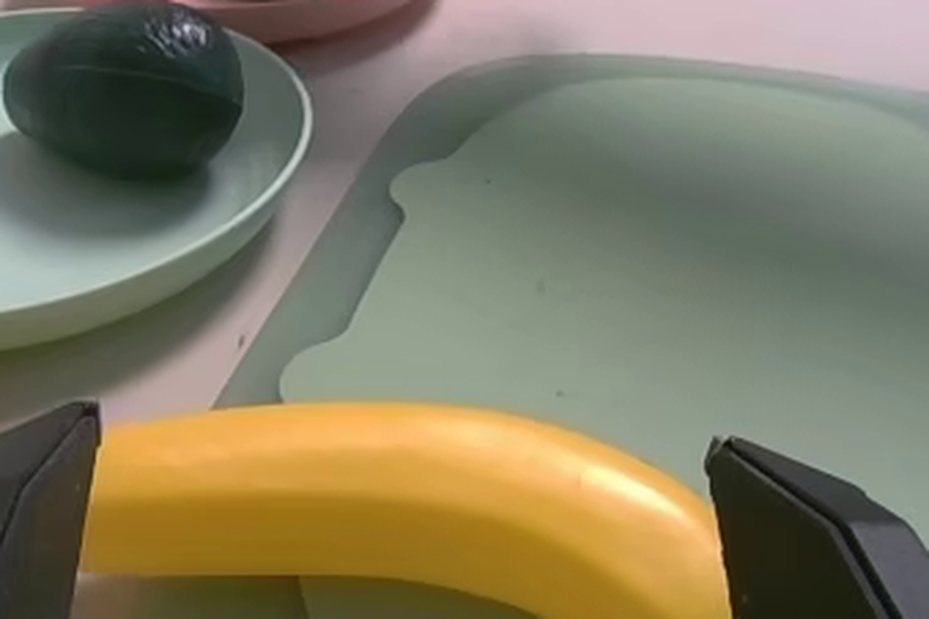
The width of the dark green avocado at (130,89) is 2 inches.
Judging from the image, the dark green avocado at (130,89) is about 3 inches long.
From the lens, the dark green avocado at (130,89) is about 12 inches away.
